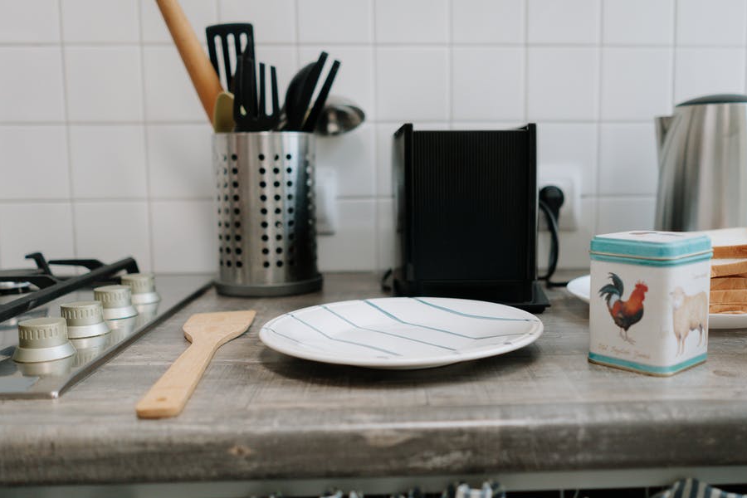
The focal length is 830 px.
| width across the stainless steel utensil holder at pixel (266, 213) | 11.8 centimeters |
| the wooden spatula at pixel (192, 362) camera depth | 69.8 centimeters |
| deeper of the tin lid at pixel (651, 244) and the stainless steel electric kettle | the stainless steel electric kettle |
| the white ceramic plate at pixel (402, 331) longest visible dimension | 26.5 centimeters |
| real distance the stainless steel electric kettle at pixel (735, 168) to the tin lid at pixel (651, 244) | 43.1 centimeters |
